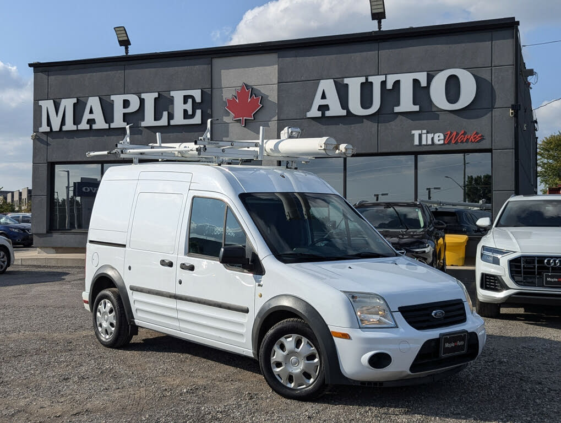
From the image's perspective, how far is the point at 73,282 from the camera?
13.0m

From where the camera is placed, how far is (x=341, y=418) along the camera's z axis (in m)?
4.44

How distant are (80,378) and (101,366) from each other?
1.46 feet

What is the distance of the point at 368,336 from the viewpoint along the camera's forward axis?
4.42 m

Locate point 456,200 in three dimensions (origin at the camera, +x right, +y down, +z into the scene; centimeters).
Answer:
(453, -28, 1570)

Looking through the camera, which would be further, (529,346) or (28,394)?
(529,346)

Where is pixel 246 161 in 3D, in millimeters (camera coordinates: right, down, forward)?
(-488, -723, 8867)

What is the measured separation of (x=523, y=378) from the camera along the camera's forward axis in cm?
552

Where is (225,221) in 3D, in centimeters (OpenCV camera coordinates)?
(-50, 9, 556)

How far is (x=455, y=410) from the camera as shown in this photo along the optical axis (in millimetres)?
4648

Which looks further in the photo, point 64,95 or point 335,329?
point 64,95

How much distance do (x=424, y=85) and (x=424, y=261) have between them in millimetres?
6569

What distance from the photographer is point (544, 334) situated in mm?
7398

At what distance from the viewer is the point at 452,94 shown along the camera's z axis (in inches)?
606

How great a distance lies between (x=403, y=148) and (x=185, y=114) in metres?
6.50

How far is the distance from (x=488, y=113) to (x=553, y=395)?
11.1 metres

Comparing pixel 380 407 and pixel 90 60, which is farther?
pixel 90 60

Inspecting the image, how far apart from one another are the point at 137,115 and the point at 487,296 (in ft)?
44.2

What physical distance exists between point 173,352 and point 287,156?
2.67 meters

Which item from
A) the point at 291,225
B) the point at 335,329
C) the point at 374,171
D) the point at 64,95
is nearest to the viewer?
the point at 335,329

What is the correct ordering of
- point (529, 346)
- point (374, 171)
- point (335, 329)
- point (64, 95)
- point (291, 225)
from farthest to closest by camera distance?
point (64, 95), point (374, 171), point (529, 346), point (291, 225), point (335, 329)

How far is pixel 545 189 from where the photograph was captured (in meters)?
56.9

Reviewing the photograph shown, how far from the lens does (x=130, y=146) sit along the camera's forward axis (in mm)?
7930
